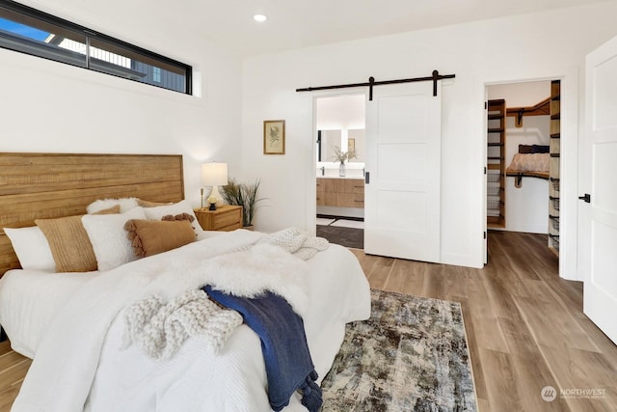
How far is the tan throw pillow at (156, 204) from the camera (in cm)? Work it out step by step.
Edges: (136, 199), (172, 203)
True span ≈ 34.0 cm
Apparent span = √((172 − 136)² + (203 − 199)²) = 36 px
Focal length ≈ 330 px
Depth = focal length × true span / apparent span = 330 × 34.0 / 36 = 311.7 cm
